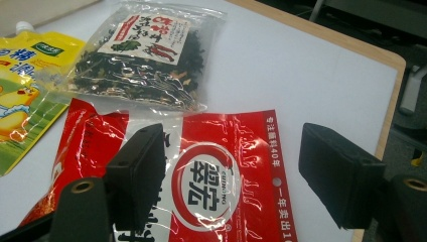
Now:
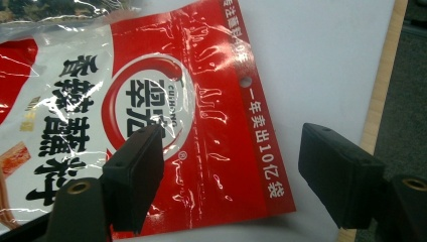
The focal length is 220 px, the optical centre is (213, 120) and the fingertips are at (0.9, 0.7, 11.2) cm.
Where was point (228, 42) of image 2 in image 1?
[266, 149]
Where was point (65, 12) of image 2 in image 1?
[154, 98]
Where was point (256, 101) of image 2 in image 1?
[283, 198]
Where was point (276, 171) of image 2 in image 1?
out of view
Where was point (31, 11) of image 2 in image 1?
[130, 92]
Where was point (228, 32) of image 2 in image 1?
[267, 142]
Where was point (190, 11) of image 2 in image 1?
[242, 118]
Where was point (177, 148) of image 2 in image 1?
[225, 221]
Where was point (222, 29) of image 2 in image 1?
[263, 138]
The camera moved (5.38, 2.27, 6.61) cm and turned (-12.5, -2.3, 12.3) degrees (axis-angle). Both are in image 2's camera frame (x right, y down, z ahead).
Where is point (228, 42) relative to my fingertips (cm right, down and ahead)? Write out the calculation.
Same point in image 1: (266, 149)
Lens distortion: small
Corrected for the turn = (266, 149) rotated by (12.5, 2.3, -12.3) degrees = (275, 88)
Shift in x = 275 − 228 = 47 px
Pixels from centre = 275 − 213 = 62 px
Depth = (focal length × move right − pixels from centre × move ahead) / shift = (220 × 5.38 − 62 × 6.61) / 47 = (1183.6 − 409.82) / 47 = 773.78 / 47 = 16.5 cm
Right of the camera = (x − centre x) × depth / focal length = (228 − 213) × 16.5 / 220 = 1.1 cm
Down from the camera = (y − centre y) × depth / focal length = (42 − 120) × 16.5 / 220 = -5.8 cm
From the fingertips = (right, down, depth) − fingertips = (1.1, -5.8, 16.5) − (0.9, 0.7, 11.2) = (0.2, -6.5, 5.3) cm
Is that point where the fingertips would close? no
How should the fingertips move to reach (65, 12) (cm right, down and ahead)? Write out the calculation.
Same point in image 1: (154, 98)
Lens distortion: small
Corrected for the turn = (154, 98) rotated by (12.5, 2.3, -12.3) degrees = (153, 61)
Shift in x = 153 − 65 = 88 px
Pixels from centre = 153 − 213 = -60 px
Depth = (focal length × move right − pixels from centre × move ahead) / shift = (220 × 5.38 − (-60) × 6.61) / 88 = (1183.6 − (-396.6)) / 88 = 1580.2 / 88 = 18.0 cm
Right of the camera ≈ -12.2 cm
Down from the camera ≈ -9.0 cm
From the fingertips = (right, down, depth) − fingertips = (-12.2, -9.0, 18.0) − (0.9, 0.7, 11.2) = (-13.1, -9.7, 6.8) cm
Is that point where the fingertips would close? no
